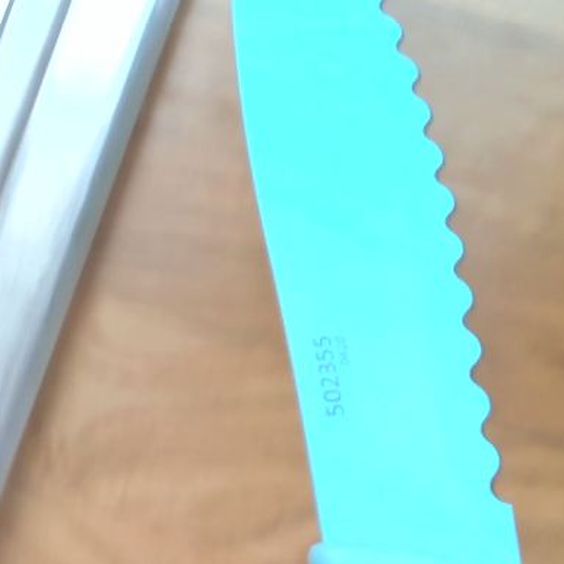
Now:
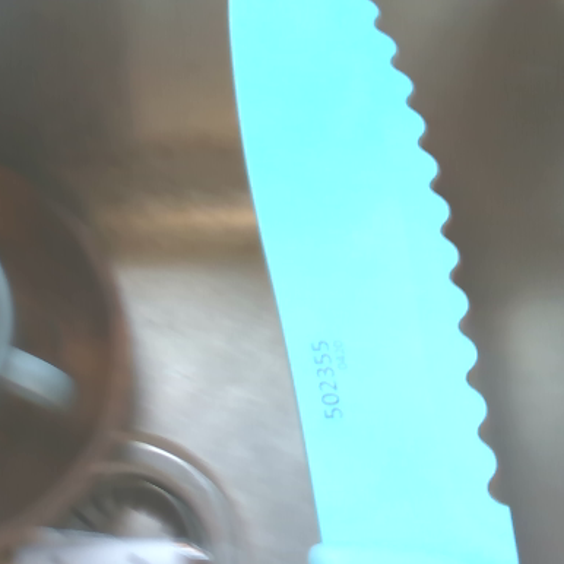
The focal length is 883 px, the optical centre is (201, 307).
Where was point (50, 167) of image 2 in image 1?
out of view
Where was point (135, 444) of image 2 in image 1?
out of view
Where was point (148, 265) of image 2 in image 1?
out of view
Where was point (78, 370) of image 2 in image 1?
out of view
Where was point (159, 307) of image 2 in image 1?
out of view
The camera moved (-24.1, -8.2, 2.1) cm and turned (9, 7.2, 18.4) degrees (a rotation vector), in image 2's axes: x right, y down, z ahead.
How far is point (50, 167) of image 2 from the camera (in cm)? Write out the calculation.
Same point in image 1: out of view, so can't triangulate
Estimated depth ≈ 47.7 cm
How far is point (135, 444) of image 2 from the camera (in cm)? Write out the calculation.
Same point in image 1: out of view, so can't triangulate
Estimated depth ≈ 45.1 cm
